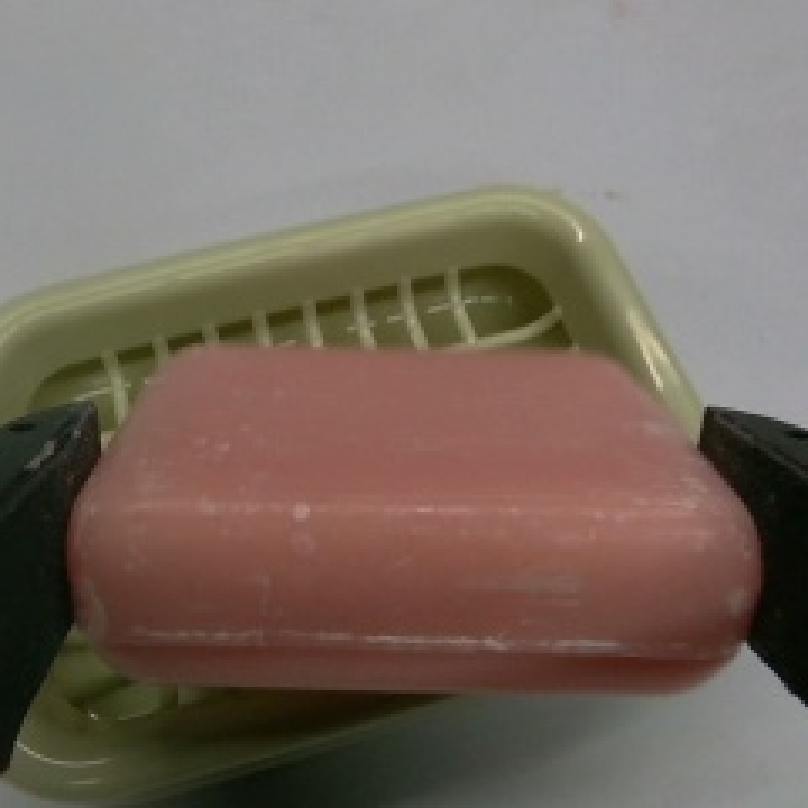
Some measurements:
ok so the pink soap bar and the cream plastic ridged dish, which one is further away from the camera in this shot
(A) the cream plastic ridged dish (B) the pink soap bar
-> A
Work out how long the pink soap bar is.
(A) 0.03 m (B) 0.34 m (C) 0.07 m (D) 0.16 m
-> C
